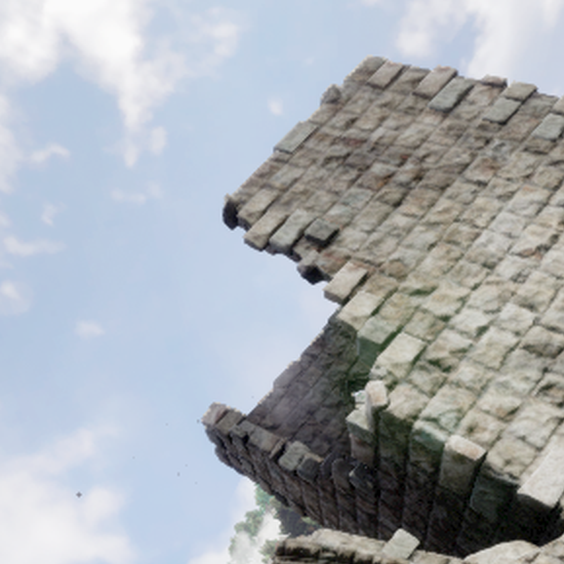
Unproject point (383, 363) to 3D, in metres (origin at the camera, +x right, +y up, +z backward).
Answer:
(1.20, -1.05, -7.84)

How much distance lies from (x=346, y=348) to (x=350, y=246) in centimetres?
604

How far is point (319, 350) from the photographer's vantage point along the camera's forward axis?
15.1 m

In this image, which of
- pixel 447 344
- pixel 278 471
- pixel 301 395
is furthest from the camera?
pixel 301 395

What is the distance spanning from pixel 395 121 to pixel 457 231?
8.64 ft

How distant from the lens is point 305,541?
625cm

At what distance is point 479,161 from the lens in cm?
1013

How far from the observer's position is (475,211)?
31.0ft

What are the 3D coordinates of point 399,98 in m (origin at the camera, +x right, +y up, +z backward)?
(1.79, 2.83, -11.43)

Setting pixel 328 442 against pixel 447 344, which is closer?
pixel 447 344

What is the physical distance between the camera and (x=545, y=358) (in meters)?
7.70

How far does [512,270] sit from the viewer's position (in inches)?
341

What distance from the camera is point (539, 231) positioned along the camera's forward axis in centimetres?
904

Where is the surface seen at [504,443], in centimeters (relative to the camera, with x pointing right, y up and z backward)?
(238, -181, -702)

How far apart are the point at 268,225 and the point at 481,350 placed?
11.9 feet

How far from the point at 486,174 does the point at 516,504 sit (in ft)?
15.9

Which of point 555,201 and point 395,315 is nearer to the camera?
point 395,315

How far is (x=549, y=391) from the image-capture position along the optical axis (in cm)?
740

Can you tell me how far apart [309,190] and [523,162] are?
9.80 feet

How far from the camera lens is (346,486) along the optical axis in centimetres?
974

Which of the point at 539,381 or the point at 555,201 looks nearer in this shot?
the point at 539,381

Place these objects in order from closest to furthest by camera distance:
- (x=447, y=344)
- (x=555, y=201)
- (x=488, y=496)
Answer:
(x=488, y=496), (x=447, y=344), (x=555, y=201)

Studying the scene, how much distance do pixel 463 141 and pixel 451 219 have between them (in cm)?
164
